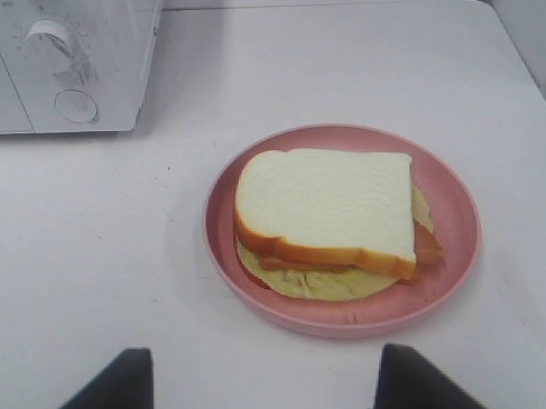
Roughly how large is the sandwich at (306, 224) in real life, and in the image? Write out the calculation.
Real size ≈ 15.4 cm
Edges: (234, 224), (432, 224)
Size in pixels = 432 - 234 = 198 px
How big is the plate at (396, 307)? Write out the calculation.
Real size ≈ 20.7 cm
Edges: (204, 231), (480, 231)
Size in pixels = 480 - 204 = 276 px
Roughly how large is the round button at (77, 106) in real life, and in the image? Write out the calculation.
Real size ≈ 3.6 cm
Edges: (55, 106), (96, 106)
Size in pixels = 96 - 55 = 41 px
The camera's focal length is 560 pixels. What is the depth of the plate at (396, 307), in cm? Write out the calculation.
Depth = focal length · real size / size in pixels = 560 · 20.7 / 276 = 42.0 cm
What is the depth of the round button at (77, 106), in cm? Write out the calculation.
Depth = focal length · real size / size in pixels = 560 · 3.6 / 41 = 49.2 cm
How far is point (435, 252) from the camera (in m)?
0.412
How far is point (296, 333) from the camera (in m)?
0.404
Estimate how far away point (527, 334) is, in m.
0.398
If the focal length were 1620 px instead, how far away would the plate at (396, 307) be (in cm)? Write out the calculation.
Depth = focal length · real size / size in pixels = 1620 · 20.7 / 276 = 121.5 cm
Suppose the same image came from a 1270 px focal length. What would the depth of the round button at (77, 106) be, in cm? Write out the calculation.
Depth = focal length · real size / size in pixels = 1270 · 3.6 / 41 = 111.5 cm
